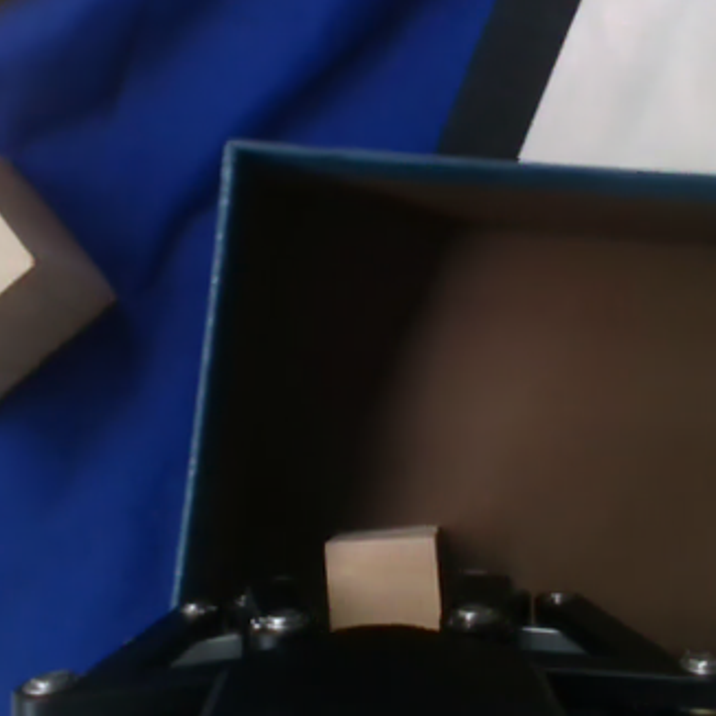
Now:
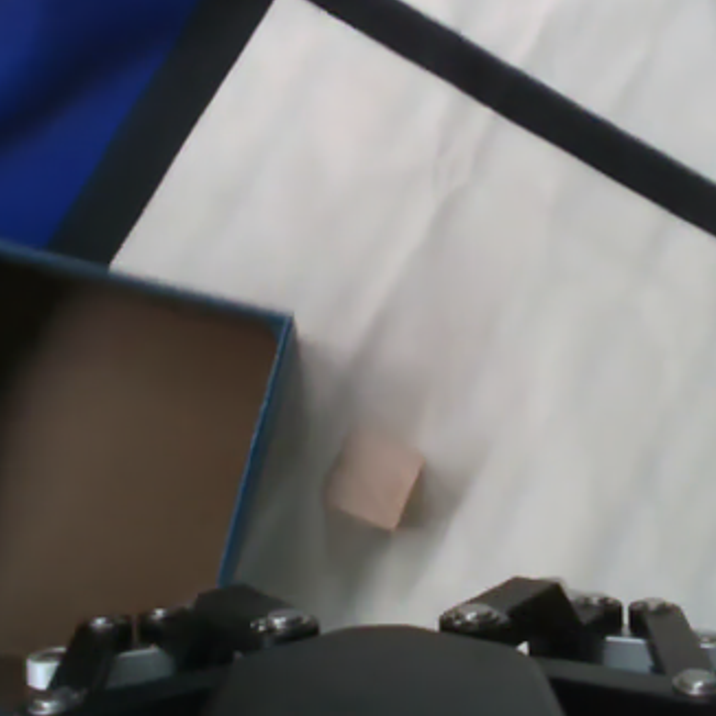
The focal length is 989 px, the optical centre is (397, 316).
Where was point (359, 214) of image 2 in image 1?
out of view
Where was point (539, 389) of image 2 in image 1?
out of view
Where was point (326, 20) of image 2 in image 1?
out of view
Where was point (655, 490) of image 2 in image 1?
out of view
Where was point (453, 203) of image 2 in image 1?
out of view
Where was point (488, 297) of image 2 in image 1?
out of view
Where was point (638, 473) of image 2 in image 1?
out of view
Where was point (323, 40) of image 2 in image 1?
out of view
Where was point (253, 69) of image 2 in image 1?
out of view
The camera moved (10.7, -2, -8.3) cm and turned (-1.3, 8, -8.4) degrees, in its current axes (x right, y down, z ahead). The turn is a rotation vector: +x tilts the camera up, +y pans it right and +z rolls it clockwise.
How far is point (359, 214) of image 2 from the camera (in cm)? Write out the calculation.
Match in image 1: out of view, so can't triangulate
Estimated depth ≈ 39.6 cm
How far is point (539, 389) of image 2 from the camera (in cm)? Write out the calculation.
Match in image 1: out of view, so can't triangulate
Estimated depth ≈ 39.4 cm
